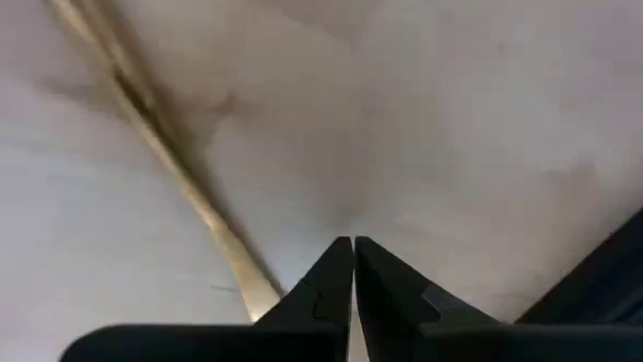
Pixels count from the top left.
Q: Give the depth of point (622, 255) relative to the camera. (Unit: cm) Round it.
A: 14 cm.
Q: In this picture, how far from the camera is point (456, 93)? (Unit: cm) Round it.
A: 10 cm.
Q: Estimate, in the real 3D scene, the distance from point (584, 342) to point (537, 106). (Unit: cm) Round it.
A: 9 cm.
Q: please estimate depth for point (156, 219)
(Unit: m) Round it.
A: 0.10 m.
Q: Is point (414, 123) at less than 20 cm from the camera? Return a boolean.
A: True
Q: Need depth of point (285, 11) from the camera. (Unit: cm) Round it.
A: 8 cm.
